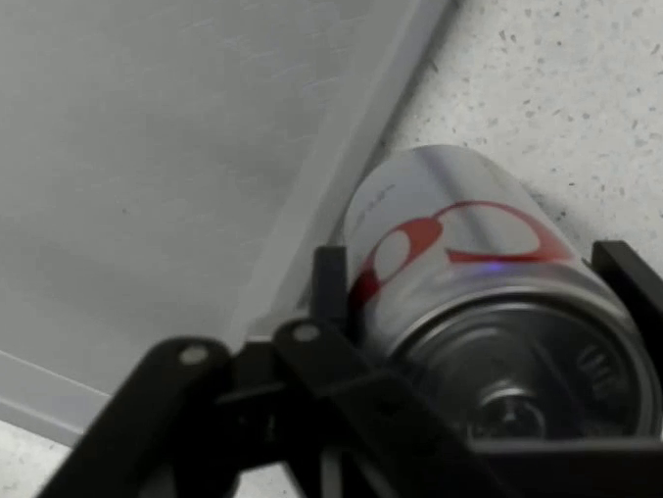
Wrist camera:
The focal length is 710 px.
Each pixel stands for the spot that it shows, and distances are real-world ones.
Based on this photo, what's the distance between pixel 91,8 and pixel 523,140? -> 15.8 centimeters
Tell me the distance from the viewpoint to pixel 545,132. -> 25.1 centimeters
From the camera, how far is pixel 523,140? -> 25.4 centimeters
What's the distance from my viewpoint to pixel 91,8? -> 24.3 centimeters
